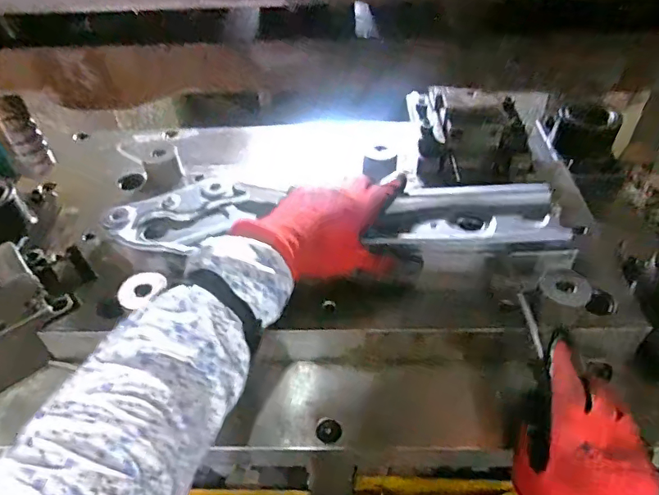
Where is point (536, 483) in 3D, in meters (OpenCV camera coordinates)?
(0.148, 0.169, 0.350)

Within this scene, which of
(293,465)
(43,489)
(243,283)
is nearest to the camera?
(43,489)

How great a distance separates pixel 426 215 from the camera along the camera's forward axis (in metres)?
0.473

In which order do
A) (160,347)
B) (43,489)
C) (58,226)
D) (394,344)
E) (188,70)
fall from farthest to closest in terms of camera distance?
(58,226) → (394,344) → (160,347) → (188,70) → (43,489)

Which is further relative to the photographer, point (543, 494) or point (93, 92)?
point (543, 494)

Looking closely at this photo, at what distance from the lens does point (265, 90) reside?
0.842 ft

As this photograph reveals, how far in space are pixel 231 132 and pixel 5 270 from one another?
15.20 inches

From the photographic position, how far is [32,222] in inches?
22.86

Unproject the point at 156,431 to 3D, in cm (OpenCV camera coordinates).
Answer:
(-9.0, 9.6, 25.5)

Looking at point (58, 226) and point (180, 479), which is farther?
point (58, 226)

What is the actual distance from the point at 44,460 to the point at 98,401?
34 mm

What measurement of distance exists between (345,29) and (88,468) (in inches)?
9.66

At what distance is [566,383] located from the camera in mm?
361

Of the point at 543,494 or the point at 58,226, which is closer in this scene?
the point at 543,494

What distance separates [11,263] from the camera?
43.7 cm

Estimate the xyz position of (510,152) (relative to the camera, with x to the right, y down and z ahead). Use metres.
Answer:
(0.210, -0.111, 0.567)

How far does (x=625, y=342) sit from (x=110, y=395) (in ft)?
1.371

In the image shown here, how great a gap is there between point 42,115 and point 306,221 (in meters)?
0.770

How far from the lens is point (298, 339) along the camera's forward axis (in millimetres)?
455

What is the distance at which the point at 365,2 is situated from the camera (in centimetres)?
24.2

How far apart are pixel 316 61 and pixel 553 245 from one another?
31.1 cm

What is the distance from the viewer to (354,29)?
0.247 metres

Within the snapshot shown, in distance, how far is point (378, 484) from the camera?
20.87 inches
